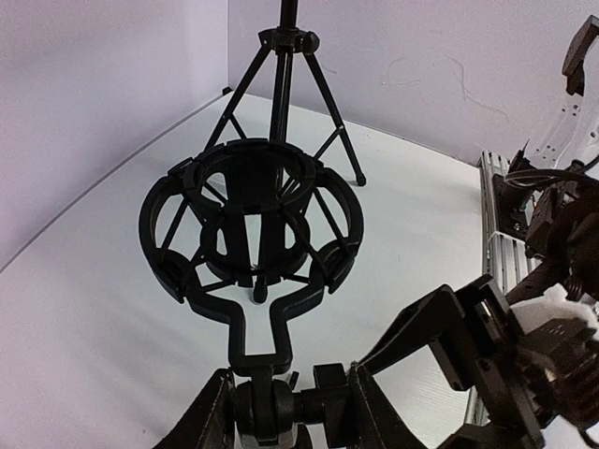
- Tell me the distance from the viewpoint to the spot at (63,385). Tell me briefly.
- It's roughly 28.6 cm from the lens.
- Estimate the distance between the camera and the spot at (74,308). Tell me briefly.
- Depth: 36.4 cm.
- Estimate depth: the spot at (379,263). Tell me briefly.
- The camera is 46.5 cm from the spot at (379,263).
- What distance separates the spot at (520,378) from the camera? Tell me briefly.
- I'd estimate 12.4 cm.
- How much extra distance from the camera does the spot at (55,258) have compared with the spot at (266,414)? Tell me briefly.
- Roughly 35.0 cm.
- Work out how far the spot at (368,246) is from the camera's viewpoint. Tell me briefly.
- Maybe 48.8 cm.
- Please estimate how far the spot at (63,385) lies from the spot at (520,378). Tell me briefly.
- About 45.0 cm, straight-line.
